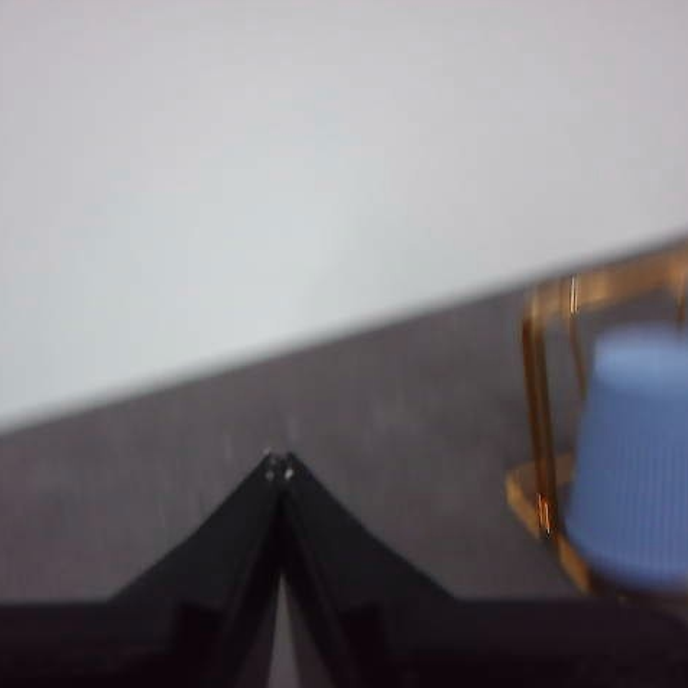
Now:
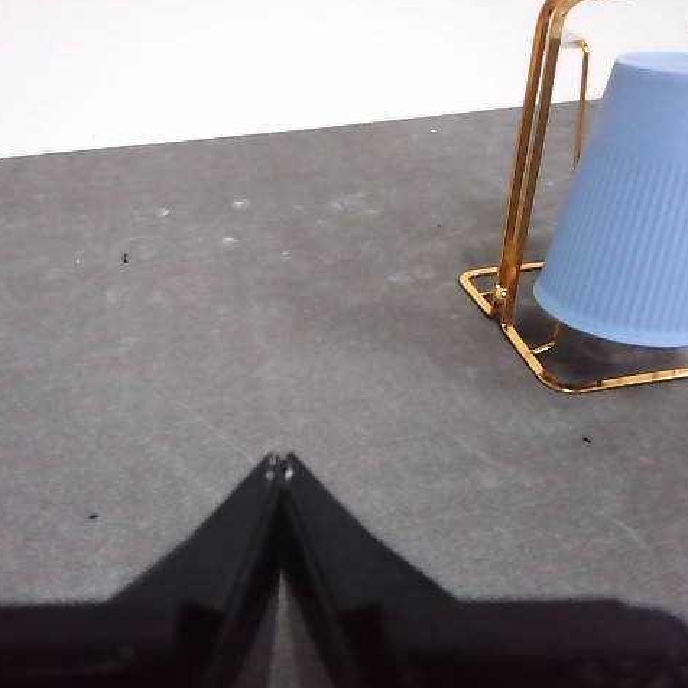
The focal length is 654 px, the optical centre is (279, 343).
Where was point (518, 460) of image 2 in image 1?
out of view
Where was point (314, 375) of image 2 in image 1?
hidden
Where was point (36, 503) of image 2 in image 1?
out of view
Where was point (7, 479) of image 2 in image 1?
out of view
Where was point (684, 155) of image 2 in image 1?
[661, 442]
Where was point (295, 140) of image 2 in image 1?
[327, 347]
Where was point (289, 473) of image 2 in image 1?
on the gripper
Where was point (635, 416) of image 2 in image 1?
hidden
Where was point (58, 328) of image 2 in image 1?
hidden
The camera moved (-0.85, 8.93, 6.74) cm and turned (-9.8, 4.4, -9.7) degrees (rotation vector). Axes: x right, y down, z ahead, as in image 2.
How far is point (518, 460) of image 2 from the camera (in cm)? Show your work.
Match in image 1: out of view, so can't triangulate
Depth by eye ≈ 28.5 cm
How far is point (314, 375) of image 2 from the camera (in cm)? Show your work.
Match in image 1: hidden, so can't triangulate
Depth by eye ≈ 34.3 cm
